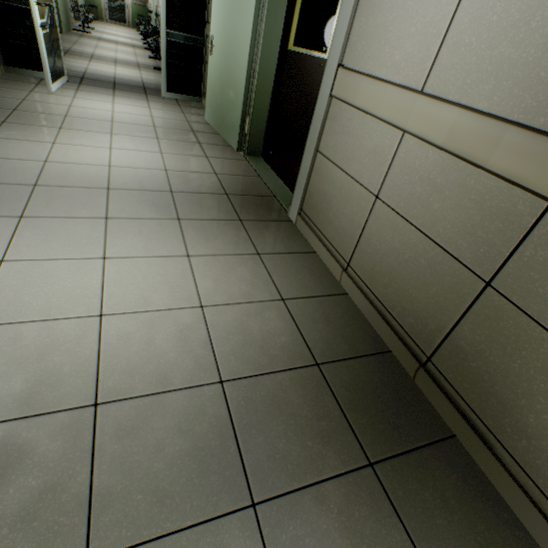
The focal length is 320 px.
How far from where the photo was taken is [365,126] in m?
1.97

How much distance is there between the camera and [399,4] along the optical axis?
66.7 inches

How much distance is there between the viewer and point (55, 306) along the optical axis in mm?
1578

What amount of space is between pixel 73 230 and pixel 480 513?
2.61m

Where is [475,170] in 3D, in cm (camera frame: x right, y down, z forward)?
(84, -43, 135)

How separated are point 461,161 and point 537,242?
47cm

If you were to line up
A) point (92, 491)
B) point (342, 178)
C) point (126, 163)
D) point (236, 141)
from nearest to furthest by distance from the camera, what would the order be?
point (92, 491)
point (342, 178)
point (126, 163)
point (236, 141)

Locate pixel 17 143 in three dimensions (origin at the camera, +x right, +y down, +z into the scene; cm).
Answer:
(-239, -121, 302)

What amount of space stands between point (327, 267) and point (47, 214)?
1994 millimetres

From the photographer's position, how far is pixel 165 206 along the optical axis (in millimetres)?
2633

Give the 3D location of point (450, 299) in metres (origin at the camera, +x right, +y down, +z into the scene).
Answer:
(0.82, 0.12, 1.47)

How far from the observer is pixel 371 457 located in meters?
1.28

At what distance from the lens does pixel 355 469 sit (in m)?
1.23

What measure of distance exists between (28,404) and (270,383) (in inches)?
37.4

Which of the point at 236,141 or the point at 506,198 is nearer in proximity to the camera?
the point at 506,198

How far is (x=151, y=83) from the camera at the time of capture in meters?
6.61

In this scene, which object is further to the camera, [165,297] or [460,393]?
[165,297]

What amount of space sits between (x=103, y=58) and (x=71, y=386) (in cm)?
921

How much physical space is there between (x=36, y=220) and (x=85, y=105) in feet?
10.4

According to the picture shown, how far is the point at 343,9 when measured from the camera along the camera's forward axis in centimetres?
209

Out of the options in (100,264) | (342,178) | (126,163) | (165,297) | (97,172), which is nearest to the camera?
(165,297)

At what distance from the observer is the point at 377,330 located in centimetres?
191

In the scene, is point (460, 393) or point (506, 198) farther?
point (460, 393)
